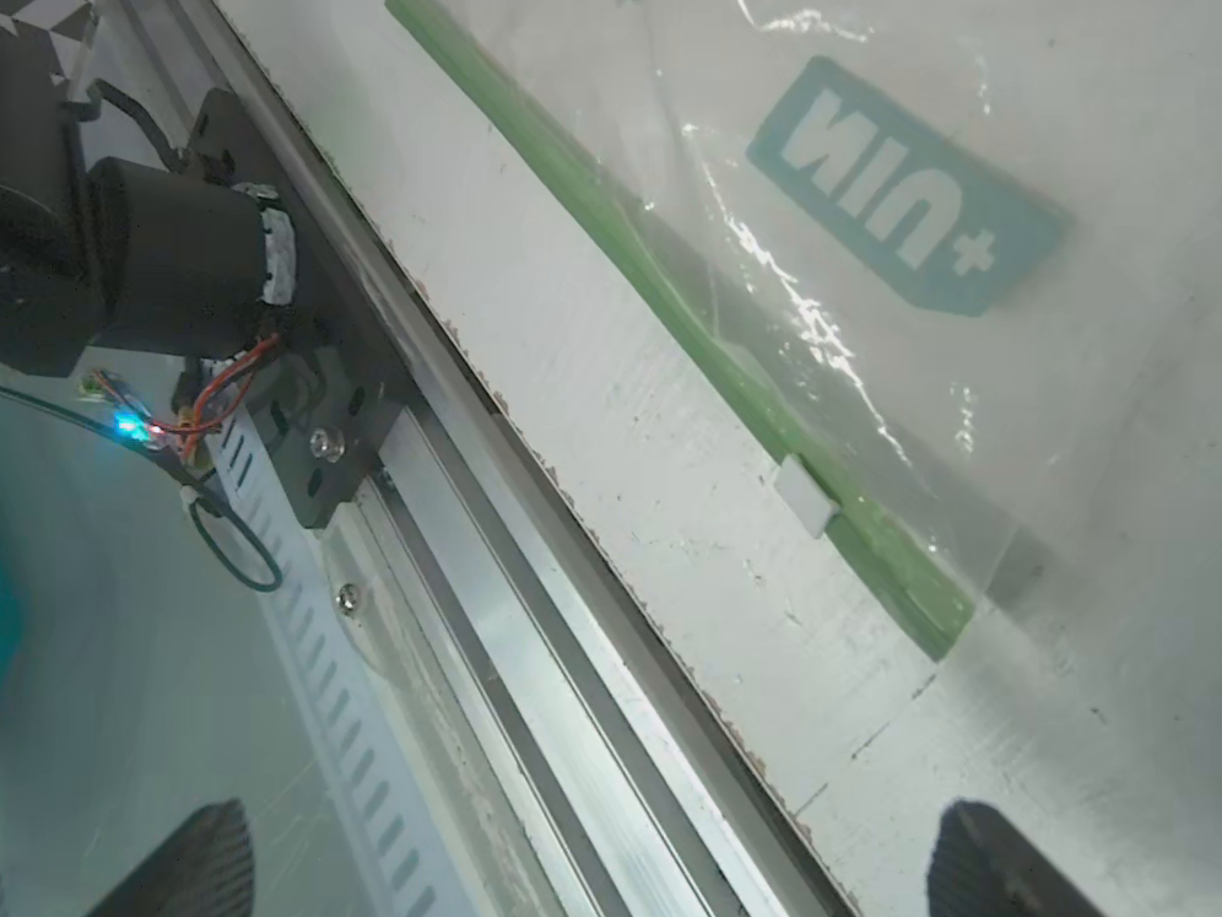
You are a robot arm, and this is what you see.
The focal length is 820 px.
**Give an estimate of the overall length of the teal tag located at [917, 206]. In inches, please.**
2 inches

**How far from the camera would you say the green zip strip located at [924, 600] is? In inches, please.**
6 inches

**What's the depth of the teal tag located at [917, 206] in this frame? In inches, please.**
6 inches

